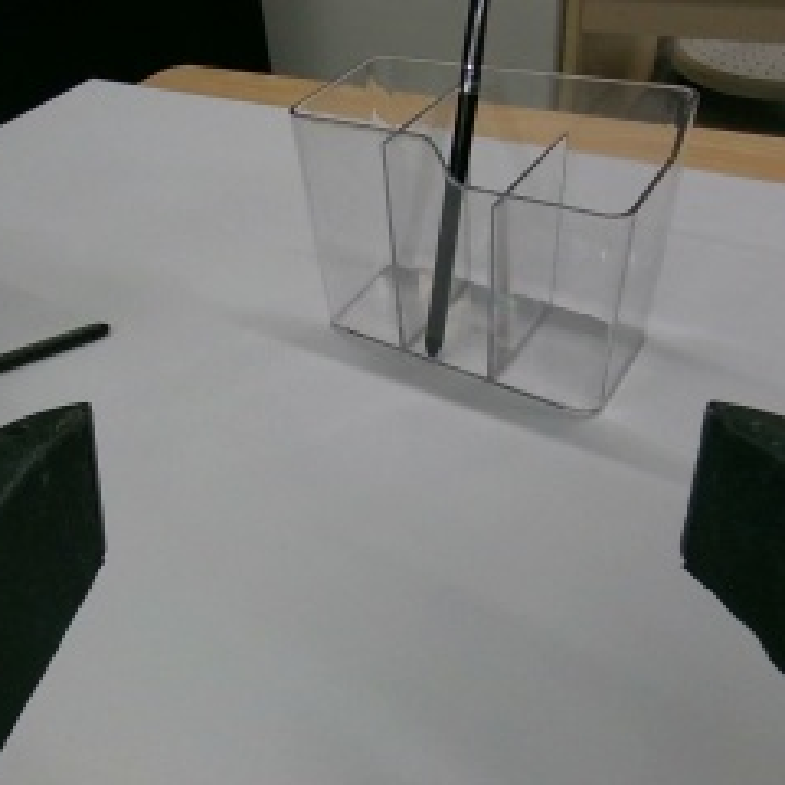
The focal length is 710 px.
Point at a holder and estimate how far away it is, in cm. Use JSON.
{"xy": [567, 289], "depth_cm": 23.4}
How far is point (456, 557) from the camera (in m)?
0.231
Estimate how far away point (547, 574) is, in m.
0.221
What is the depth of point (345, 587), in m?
0.229
